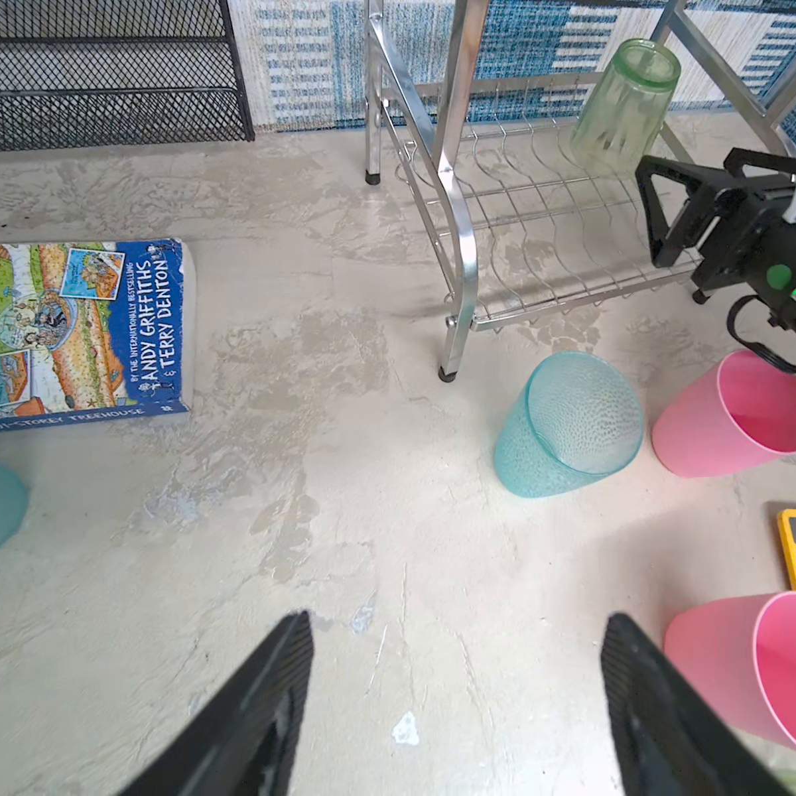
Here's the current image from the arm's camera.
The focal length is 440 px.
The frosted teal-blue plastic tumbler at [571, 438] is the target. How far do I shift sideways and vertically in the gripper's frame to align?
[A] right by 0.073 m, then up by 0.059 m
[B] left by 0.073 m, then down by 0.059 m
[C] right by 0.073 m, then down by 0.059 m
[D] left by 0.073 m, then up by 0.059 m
[C] right by 0.073 m, then down by 0.059 m
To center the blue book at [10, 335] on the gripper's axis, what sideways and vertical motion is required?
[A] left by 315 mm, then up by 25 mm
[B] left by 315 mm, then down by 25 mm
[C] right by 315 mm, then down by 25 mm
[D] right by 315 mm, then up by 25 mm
[B] left by 315 mm, then down by 25 mm
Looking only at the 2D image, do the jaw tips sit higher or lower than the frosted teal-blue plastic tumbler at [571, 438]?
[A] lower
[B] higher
[A] lower
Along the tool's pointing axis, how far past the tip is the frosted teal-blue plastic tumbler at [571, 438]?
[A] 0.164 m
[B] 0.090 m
[A] 0.164 m
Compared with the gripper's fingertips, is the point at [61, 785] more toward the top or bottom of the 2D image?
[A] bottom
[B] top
[A] bottom
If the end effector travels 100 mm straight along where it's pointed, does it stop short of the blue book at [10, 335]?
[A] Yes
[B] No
[A] Yes
